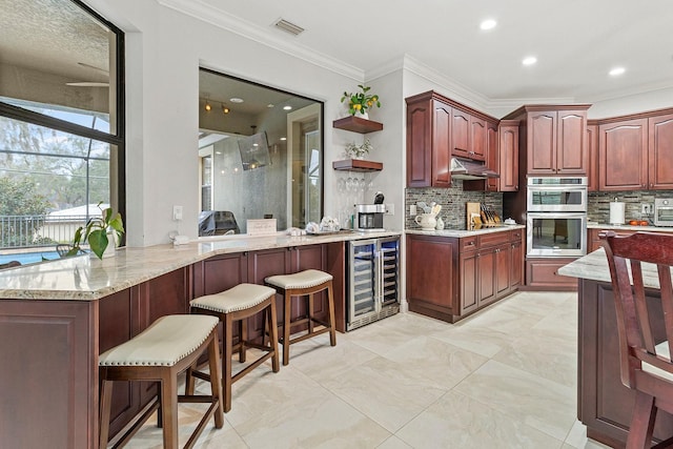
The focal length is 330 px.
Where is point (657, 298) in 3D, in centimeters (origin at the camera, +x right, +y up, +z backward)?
(143, -33, -145)

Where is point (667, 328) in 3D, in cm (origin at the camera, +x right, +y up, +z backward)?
(103, -32, -102)

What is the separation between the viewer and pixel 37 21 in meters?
1.88

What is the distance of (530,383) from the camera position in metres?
2.27

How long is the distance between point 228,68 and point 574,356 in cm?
387

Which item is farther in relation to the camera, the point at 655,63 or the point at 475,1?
the point at 655,63

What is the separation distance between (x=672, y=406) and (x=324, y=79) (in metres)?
3.77

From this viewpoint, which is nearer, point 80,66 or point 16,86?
point 16,86

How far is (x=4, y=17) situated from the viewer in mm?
1680

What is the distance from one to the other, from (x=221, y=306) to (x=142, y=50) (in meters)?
1.98

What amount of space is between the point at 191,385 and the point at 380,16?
334cm

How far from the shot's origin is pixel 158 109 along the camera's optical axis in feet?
8.42

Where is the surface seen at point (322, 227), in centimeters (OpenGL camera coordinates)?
(-15, -3, -353)

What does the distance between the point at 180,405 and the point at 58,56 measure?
2.29 metres

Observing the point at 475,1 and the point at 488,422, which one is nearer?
the point at 488,422

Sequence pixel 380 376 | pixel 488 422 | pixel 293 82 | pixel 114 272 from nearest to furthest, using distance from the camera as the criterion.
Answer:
1. pixel 114 272
2. pixel 488 422
3. pixel 380 376
4. pixel 293 82

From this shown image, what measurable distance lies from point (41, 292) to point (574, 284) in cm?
564

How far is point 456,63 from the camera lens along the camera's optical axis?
3984 mm

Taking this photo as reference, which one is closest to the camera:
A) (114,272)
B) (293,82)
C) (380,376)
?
(114,272)

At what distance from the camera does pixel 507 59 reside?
3867 mm

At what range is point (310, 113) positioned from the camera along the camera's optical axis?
12.8ft

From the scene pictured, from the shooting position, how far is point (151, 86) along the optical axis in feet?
8.23

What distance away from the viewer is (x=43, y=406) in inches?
48.4
